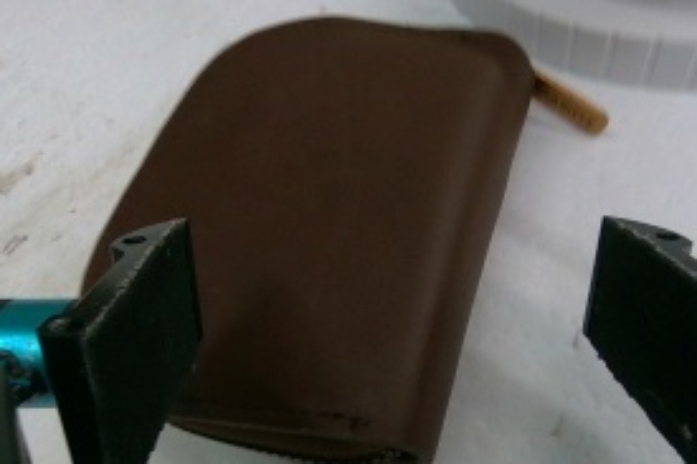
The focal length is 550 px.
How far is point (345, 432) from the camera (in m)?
0.092
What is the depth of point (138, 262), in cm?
8.0
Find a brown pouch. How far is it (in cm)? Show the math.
Location: (345, 219)
Endpoints: (135, 176), (480, 270)
Span in pixels = √((480 − 135)² + (270 − 176)²) = 358 px
True span ≈ 7.8 cm
Distance from the camera = focal length × true span ÷ span in pixels = 550 × 7.8 ÷ 358 = 12.0 cm
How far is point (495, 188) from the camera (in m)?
0.114
